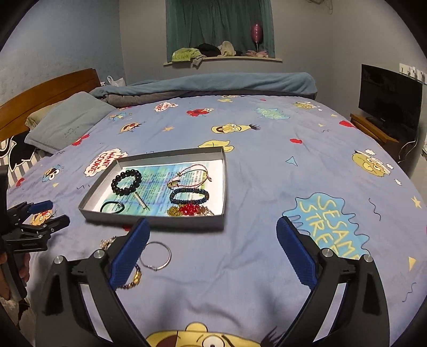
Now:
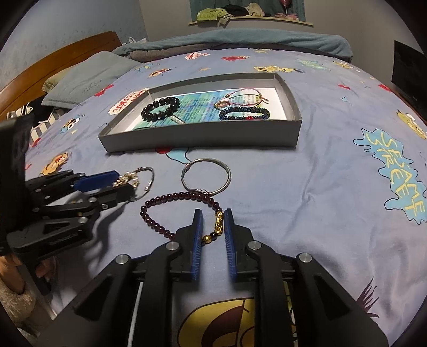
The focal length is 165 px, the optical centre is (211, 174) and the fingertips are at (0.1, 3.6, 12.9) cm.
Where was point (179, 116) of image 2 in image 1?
[140, 193]
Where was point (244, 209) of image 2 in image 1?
[178, 279]
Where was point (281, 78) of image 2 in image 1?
[225, 155]
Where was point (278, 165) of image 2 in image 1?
[207, 247]
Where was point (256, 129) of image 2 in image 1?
[189, 221]
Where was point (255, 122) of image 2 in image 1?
[187, 218]
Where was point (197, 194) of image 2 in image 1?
[148, 269]
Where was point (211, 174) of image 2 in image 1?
[158, 253]
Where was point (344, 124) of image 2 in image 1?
[278, 196]
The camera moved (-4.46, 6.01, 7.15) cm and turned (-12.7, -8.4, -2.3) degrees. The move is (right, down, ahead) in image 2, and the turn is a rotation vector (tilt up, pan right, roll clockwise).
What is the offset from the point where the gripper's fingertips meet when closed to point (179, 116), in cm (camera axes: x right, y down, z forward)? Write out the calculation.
Same point in image 1: (140, 193)
Lens distortion: too large to triangulate
Estimated depth ≈ 26.3 cm
Right of the camera ≈ -5.4 cm
Down from the camera ≈ -9.9 cm
Offset = (right, down, depth) - fingertips = (-5.4, -9.9, 26.3) - (0.1, 3.6, 12.9) = (-5.5, -13.5, 13.4) cm
Would closing now pinch that exact spot? no
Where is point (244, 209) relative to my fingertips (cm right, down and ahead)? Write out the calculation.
Same point in image 1: (178, 279)
Lens distortion: too large to triangulate
Estimated depth ≈ 12.7 cm
Right of the camera ≈ 2.7 cm
Down from the camera ≈ 2.7 cm
Offset = (right, down, depth) - fingertips = (2.7, 2.7, 12.7) - (0.1, 3.6, 12.9) = (2.6, -0.9, -0.2) cm
Would closing now pinch that exact spot? maybe
